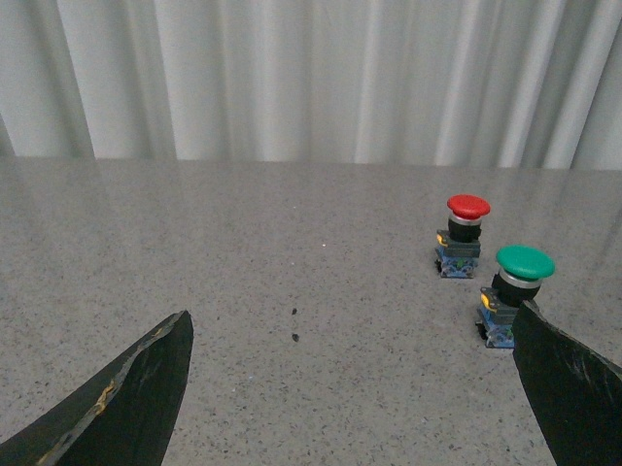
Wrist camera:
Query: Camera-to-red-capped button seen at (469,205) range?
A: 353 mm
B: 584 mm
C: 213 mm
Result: A: 353 mm
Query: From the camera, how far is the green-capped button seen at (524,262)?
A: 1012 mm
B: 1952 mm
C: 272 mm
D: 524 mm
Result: C: 272 mm
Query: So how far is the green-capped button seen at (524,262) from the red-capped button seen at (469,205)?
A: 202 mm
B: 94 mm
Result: B: 94 mm
